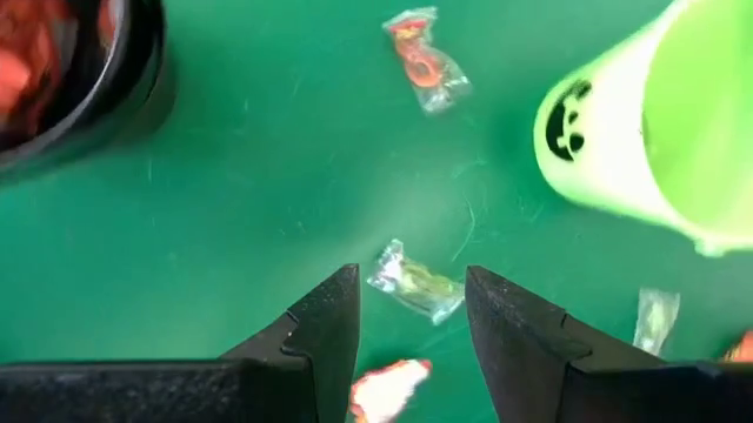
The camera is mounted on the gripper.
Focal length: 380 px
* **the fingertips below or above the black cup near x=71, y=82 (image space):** Below.
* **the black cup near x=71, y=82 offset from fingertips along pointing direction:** 14.0cm.
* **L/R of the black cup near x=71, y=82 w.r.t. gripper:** Left.
